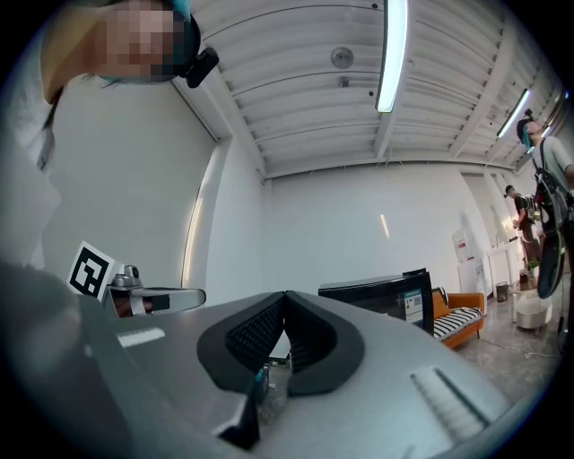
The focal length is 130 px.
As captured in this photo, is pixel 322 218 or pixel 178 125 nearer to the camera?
pixel 178 125

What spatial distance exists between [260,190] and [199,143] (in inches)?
45.97

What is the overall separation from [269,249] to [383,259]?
5.194 ft

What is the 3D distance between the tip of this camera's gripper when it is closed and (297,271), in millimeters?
1746

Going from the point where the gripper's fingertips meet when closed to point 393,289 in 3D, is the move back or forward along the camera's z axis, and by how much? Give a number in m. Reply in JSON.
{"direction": "forward", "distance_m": 0.234}

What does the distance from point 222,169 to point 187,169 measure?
1.072 ft

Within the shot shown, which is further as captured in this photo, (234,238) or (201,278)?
(234,238)

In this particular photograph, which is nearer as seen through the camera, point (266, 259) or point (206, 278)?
point (206, 278)

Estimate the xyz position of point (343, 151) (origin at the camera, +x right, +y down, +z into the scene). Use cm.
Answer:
(98.9, -131.0, 202.7)

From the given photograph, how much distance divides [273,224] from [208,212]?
1.162 meters

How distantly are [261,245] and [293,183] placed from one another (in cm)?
121.1

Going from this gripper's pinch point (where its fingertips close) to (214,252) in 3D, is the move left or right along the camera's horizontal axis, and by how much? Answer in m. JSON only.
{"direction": "left", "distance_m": 0.536}

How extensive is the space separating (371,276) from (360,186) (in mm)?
1369

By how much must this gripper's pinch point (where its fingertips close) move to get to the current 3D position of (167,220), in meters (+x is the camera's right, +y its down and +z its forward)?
(-0.864, -0.108, 0.697)

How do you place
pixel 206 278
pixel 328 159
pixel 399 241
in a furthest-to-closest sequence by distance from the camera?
1. pixel 328 159
2. pixel 399 241
3. pixel 206 278

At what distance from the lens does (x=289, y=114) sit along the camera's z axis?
4.789 feet

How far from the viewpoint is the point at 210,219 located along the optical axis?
985 mm

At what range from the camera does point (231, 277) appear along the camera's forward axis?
3.603ft

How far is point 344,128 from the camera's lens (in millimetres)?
1633

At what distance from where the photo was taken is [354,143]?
1.876 m

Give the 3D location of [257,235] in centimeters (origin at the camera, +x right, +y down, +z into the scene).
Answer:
(-38.3, 10.5, 180.8)

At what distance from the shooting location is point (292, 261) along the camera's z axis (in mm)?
1826

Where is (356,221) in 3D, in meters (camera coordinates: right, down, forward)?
(1.004, -0.081, 1.797)

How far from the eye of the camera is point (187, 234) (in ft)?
3.203

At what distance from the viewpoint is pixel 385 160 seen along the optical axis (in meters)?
1.876

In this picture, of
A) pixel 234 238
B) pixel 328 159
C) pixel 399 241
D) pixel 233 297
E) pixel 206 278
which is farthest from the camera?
pixel 328 159

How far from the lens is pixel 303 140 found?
185.1 centimetres
